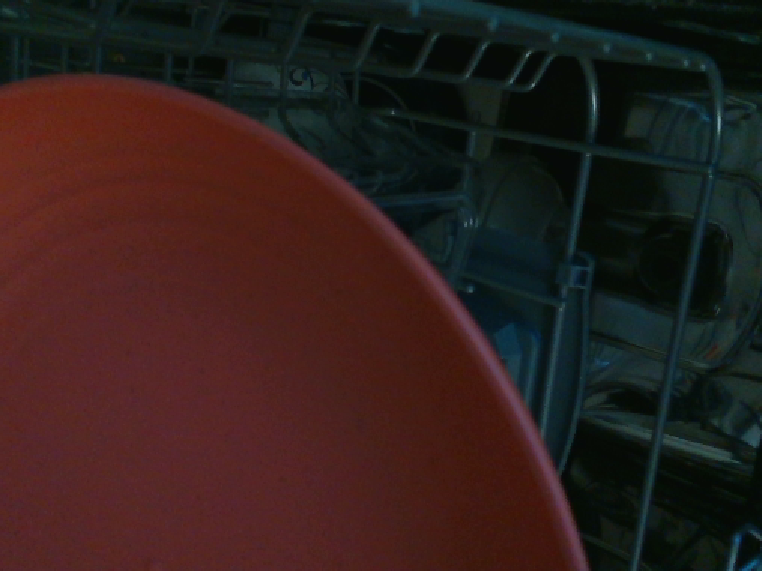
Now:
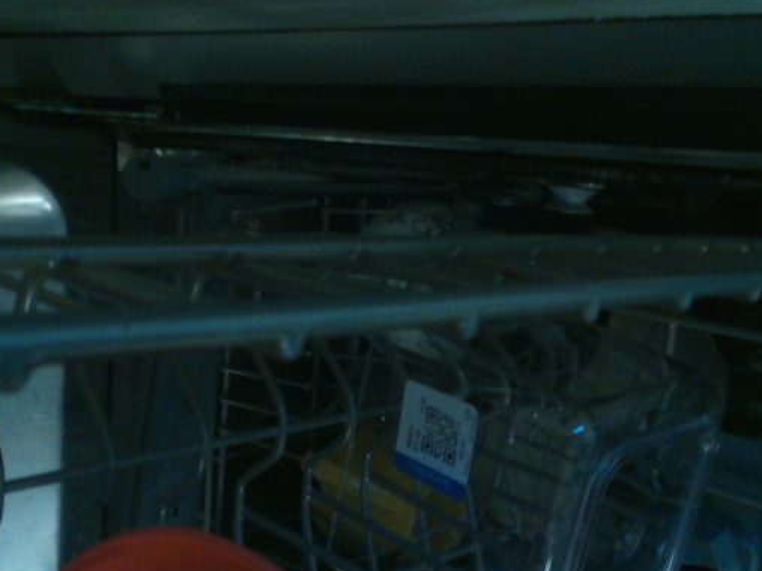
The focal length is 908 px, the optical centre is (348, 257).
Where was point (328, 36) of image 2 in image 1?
out of view
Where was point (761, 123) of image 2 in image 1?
out of view
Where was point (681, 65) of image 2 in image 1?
out of view
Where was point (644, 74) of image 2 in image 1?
out of view
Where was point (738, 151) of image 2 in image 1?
out of view
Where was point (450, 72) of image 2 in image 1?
out of view
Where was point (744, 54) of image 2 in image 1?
out of view
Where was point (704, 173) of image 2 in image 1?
out of view
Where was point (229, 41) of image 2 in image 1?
out of view
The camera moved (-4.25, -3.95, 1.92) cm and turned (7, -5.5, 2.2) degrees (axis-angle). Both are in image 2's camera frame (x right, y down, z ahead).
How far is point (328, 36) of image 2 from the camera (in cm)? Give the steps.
In image 1: out of view, so can't triangulate
Estimated depth: about 50.6 cm
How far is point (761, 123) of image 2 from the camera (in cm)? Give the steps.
In image 1: out of view, so can't triangulate
Estimated depth: about 34.4 cm
